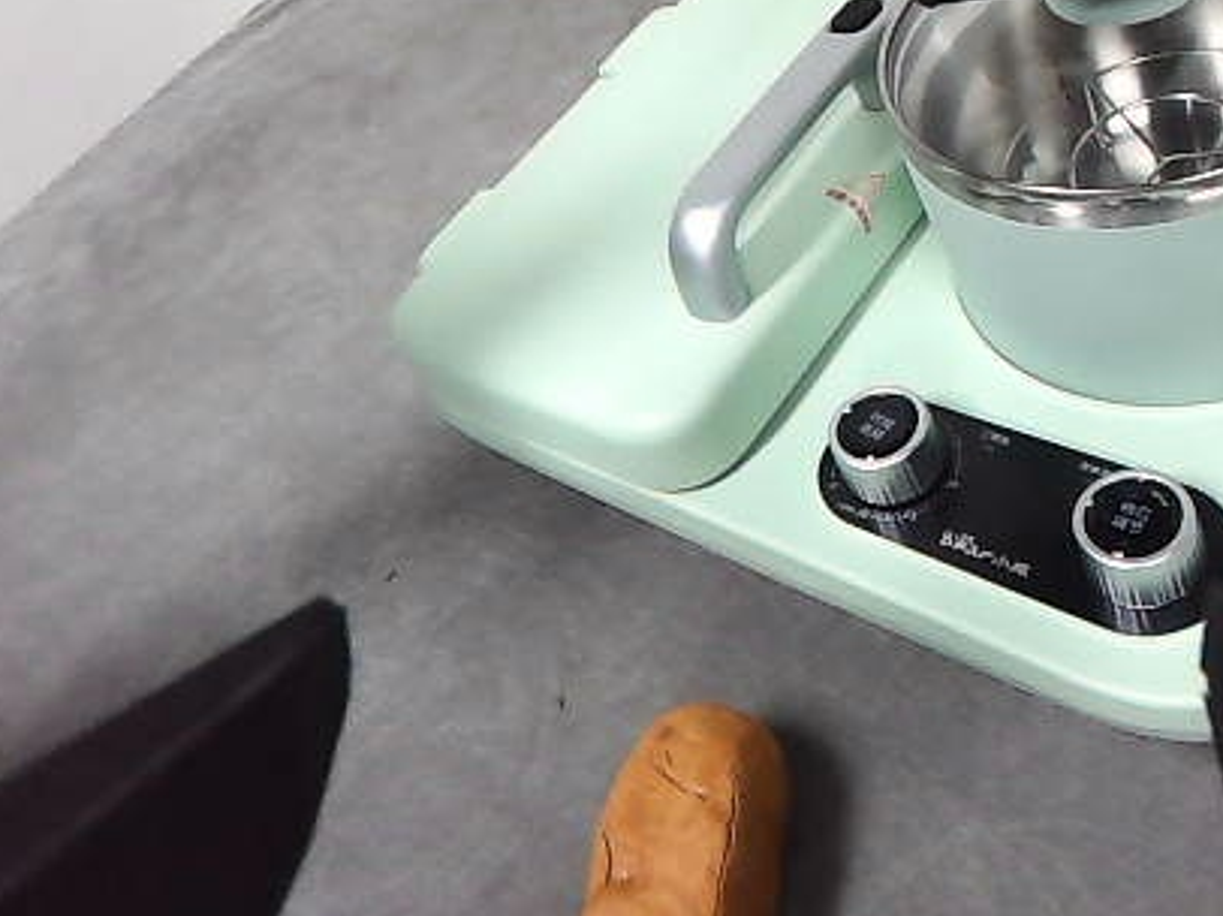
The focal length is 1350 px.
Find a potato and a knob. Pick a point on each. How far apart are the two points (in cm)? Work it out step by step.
Potato: pixel (685, 857), depth ≈ 37.7 cm
Knob: pixel (887, 438), depth ≈ 41.4 cm
Gap in the image plane ≈ 12.7 cm
Depth gap = 41.4 − 37.7 = 3.7 cm
Distance = √(gap in the image plane² + depth gap²) = √(12.7² + 3.7²) = 13.2 cm
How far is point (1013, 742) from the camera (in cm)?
41.5
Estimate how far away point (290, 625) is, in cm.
11.4
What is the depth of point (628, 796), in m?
0.395
